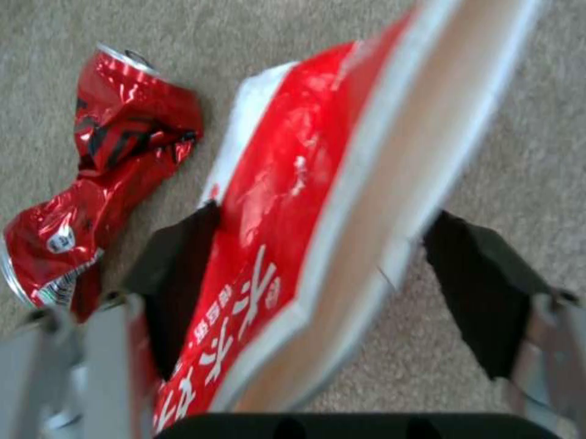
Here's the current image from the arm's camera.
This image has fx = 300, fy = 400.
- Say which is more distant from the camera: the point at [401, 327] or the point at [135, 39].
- the point at [135, 39]
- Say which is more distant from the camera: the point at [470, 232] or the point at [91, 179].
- the point at [91, 179]
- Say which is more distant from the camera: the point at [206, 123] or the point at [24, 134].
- the point at [24, 134]
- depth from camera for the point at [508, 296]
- 8.2 cm
